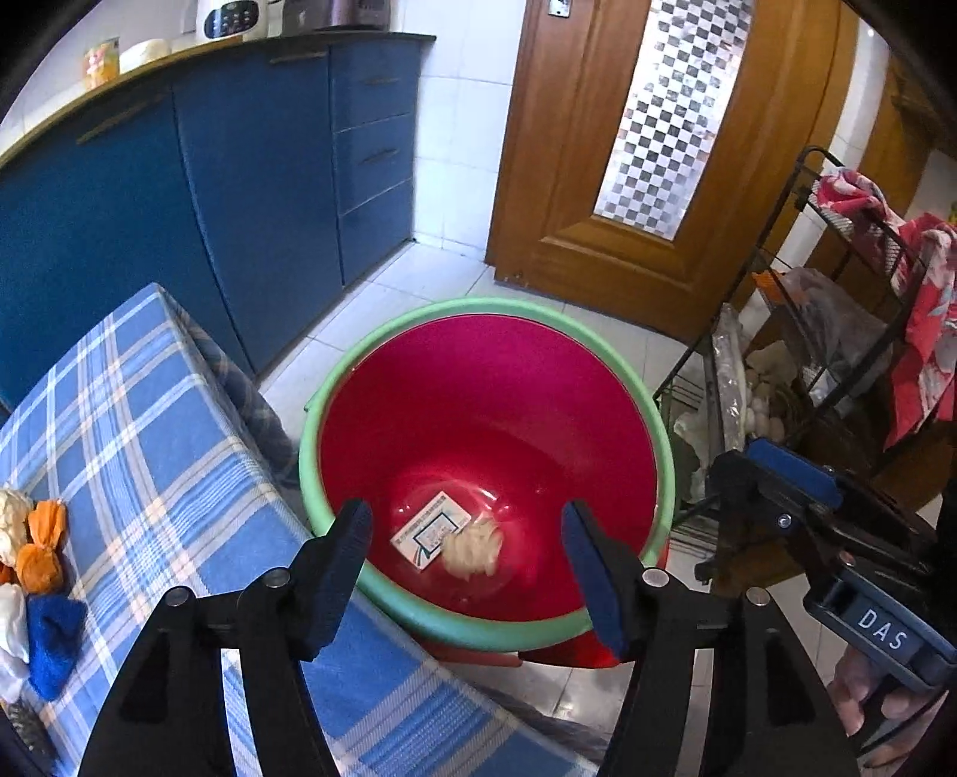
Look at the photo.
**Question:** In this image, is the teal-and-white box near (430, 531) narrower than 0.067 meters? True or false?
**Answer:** true

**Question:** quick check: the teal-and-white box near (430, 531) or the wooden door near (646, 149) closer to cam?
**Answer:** the teal-and-white box

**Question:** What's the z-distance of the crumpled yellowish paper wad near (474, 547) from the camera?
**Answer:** 38.7 centimeters

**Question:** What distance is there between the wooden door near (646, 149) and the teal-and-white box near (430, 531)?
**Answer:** 97.3 centimeters

